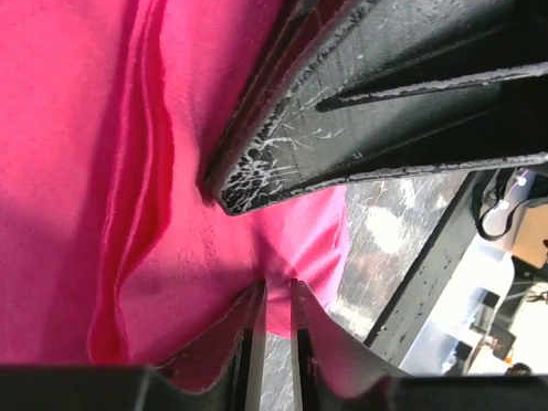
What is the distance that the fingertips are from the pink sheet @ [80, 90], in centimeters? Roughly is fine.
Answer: 9 cm.
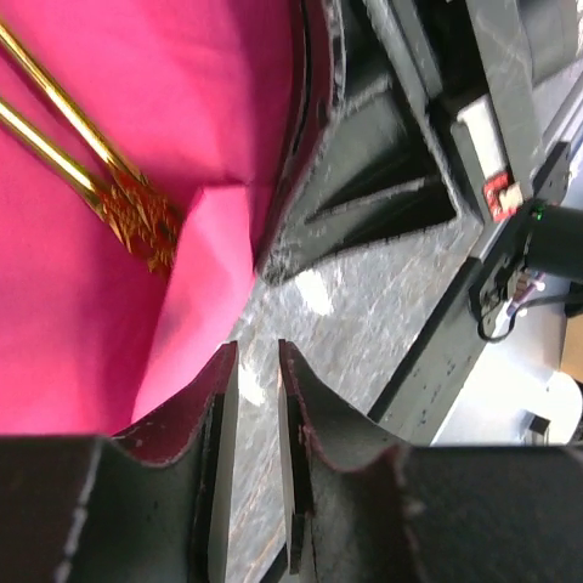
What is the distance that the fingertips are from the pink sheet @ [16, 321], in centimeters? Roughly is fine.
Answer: 7 cm.
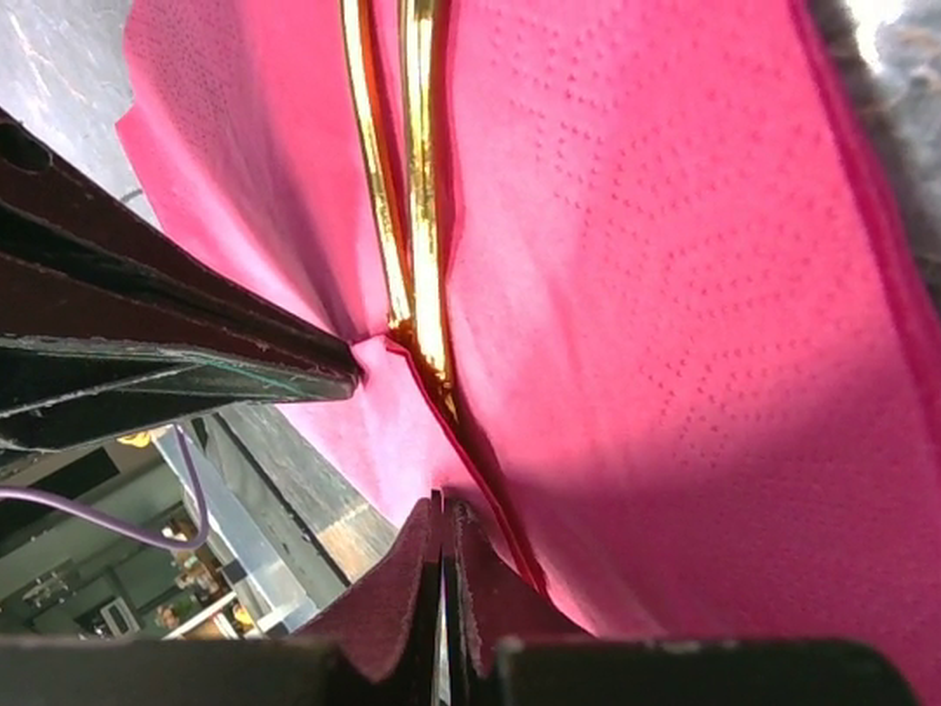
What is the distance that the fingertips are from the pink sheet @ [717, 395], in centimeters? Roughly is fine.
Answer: 8 cm.
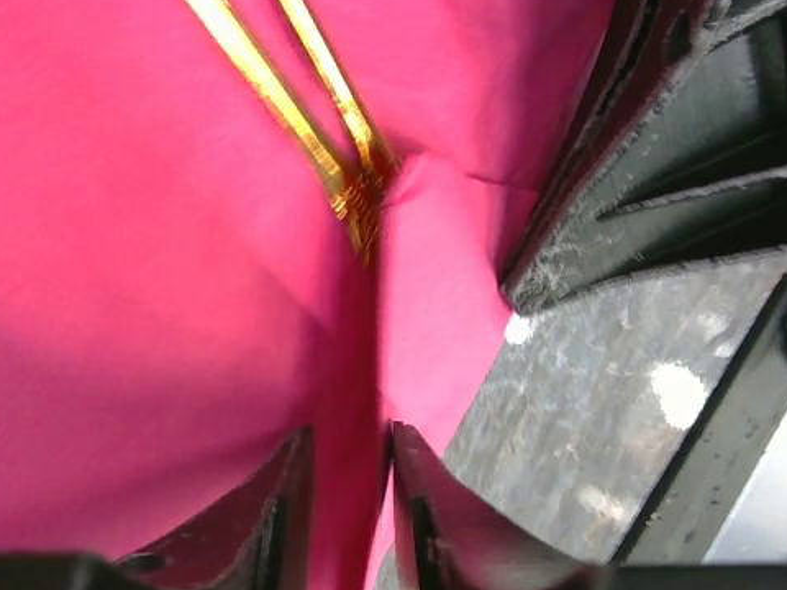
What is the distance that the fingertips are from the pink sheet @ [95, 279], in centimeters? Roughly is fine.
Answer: 7 cm.
